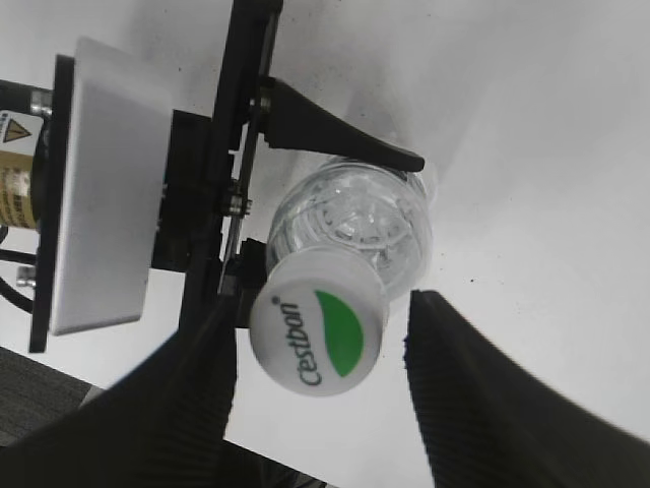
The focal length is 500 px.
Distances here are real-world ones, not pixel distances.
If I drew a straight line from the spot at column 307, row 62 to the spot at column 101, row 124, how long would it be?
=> approximately 168 millimeters
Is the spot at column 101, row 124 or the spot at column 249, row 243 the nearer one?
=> the spot at column 101, row 124
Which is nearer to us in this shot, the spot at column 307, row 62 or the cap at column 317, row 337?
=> the cap at column 317, row 337
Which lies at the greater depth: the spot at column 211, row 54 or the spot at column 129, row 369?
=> the spot at column 129, row 369
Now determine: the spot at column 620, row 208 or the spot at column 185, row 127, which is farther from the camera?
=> the spot at column 620, row 208
